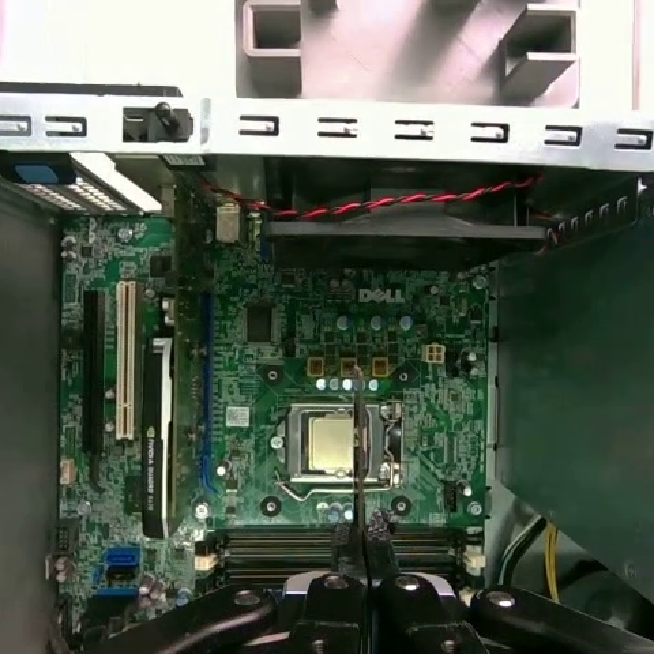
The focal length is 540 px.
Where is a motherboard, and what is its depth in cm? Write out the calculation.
Pixel: (214, 364)
Edge pixels: (61, 416), (486, 422)
Span in the image = sqrt((486 - 61)^2 + (422 - 416)^2) = 425 px
Actual span: about 24.3 cm
Depth = focal length * actual span / span in the image = 540 * 24.3 / 425 = 30.9 cm
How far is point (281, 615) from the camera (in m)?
0.10
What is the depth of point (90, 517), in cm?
30.2
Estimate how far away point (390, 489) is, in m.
0.31
